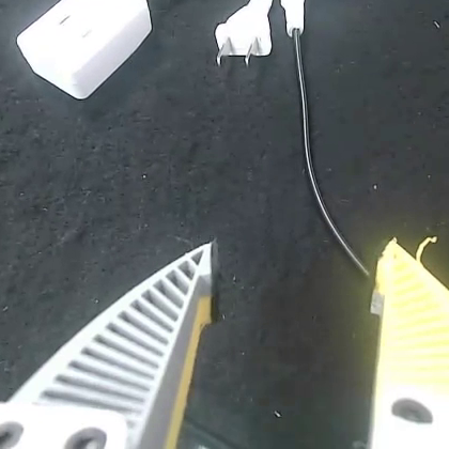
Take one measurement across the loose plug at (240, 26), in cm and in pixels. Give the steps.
Actual size ~ 2.3 cm
Edges: (217, 26), (269, 26)
Apparent size = 269 - 217 = 52 px
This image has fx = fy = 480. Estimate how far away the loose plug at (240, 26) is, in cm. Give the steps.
Distance = focal length * actual size / apparent size = 480 * 2.3 / 52 = 21.2 cm
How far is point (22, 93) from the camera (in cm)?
20.4
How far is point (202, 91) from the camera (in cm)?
21.3
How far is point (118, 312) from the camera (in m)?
0.095
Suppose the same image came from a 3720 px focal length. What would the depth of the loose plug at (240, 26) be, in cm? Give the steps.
Distance = focal length * actual size / apparent size = 3720 * 2.3 / 52 = 164.5 cm
